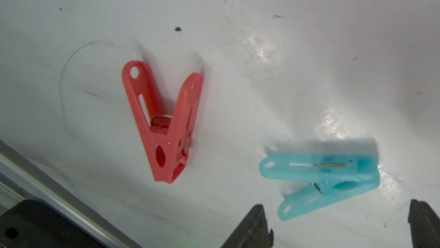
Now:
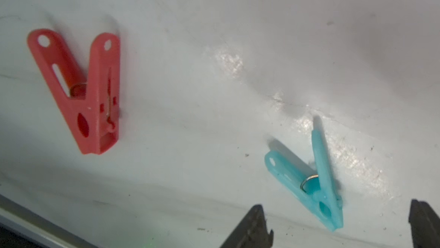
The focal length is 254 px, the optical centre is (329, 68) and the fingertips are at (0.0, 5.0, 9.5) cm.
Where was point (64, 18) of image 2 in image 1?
[154, 50]
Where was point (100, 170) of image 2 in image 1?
[165, 190]
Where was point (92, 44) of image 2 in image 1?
[182, 85]
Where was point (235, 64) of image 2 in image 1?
[310, 115]
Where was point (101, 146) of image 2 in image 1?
[173, 176]
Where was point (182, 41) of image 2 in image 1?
[263, 88]
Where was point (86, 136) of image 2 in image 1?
[161, 167]
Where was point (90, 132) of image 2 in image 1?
[165, 163]
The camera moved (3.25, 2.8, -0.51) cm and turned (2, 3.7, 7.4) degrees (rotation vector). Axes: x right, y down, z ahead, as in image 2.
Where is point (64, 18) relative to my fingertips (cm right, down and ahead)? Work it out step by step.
In image 1: (154, 50)
Lens distortion: small
With the camera's turn undone = (154, 50) rotated by (-2, -3.7, -7.4) degrees = (128, 83)
Shift in y = 83 - 18 = 65 px
Pixels from centre = 83 - 68 = 15 px
Depth = (focal length × move down - pixels from centre × move ahead) / shift = (254 × 2.8 - 15 × (-0.51)) / 65 = (711.2 - (-7.65)) / 65 = 718.85 / 65 = 11.1 cm
Right of the camera = (x - centre x) × depth / focal length = (64 - 329) × 11.1 / 254 = -11.6 cm
Down from the camera = (y - centre y) × depth / focal length = (18 - 68) × 11.1 / 254 = -2.2 cm
From the fingertips = (right, down, depth) - fingertips = (-11.6, -2.2, 11.1) - (0.0, 5.0, 9.5) = (-11.6, -7.2, 1.6) cm
Between the fingers? no
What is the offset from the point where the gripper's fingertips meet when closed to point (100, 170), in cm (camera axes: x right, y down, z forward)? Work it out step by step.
In image 1: (165, 190)
Lens distortion: small
With the camera's turn undone = (165, 190) rotated by (-2, -3.7, -7.4) degrees = (156, 229)
Shift in y = 229 - 170 = 59 px
Pixels from centre = 229 - 68 = 161 px
Depth = (focal length × move down - pixels from centre × move ahead) / shift = (254 × 2.8 - 161 × (-0.51)) / 59 = (711.2 - (-82.11)) / 59 = 793.31 / 59 = 13.4 cm
Right of the camera ≈ -12.2 cm
Down from the camera ≈ 5.0 cm
From the fingertips = (right, down, depth) - fingertips = (-12.2, 5.0, 13.4) - (0.0, 5.0, 9.5) = (-12.2, 0.0, 3.9) cm
Between the fingers? no
